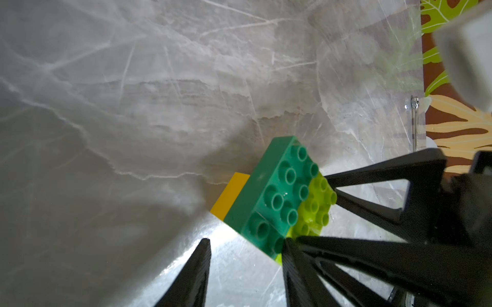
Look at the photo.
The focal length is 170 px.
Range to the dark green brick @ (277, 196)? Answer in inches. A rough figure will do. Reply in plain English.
Its depth is about 4 inches.
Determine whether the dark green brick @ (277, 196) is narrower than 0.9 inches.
No
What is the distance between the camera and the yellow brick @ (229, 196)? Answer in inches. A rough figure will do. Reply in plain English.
That's 4 inches.
